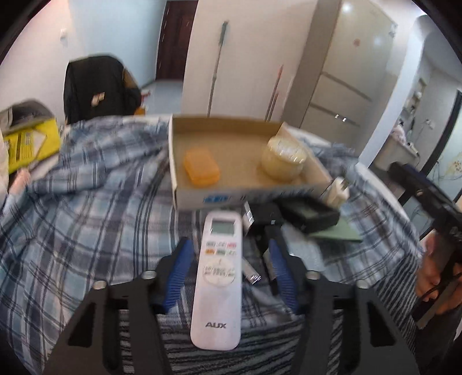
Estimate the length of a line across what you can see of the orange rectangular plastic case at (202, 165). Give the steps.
True span: about 4.5 cm
Opposite edges: (186, 173), (215, 160)
Apparent span = sqrt((215 - 186)^2 + (173 - 160)^2) = 32 px
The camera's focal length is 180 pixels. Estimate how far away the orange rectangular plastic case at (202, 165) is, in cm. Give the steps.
Depth = focal length * true span / apparent span = 180 * 4.5 / 32 = 25.3 cm
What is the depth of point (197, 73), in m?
1.228
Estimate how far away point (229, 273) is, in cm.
14.8
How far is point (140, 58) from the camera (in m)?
2.197
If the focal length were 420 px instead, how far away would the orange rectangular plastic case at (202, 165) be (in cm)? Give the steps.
Depth = focal length * true span / apparent span = 420 * 4.5 / 32 = 59.1 cm
